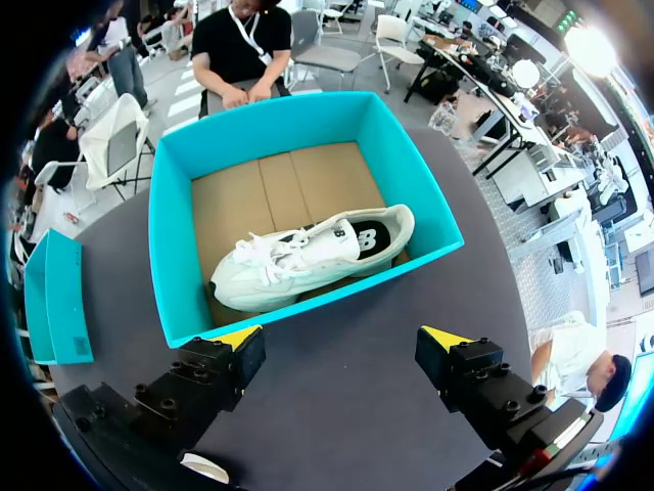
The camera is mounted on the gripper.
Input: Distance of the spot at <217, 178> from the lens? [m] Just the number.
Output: 0.344
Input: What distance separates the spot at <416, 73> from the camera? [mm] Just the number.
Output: 2036
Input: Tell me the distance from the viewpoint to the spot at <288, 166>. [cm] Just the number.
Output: 37.9
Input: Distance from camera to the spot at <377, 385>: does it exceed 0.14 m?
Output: Yep.
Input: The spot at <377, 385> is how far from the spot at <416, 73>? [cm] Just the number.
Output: 329.7
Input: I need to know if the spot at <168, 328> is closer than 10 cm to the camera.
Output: Nope.
